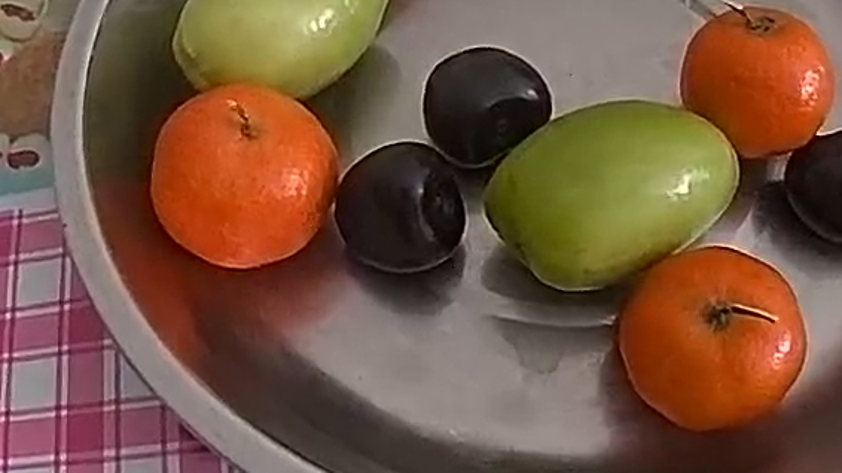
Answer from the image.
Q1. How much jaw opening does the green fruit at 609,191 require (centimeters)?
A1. 3.5cm

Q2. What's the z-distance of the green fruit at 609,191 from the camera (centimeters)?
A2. 17.6cm

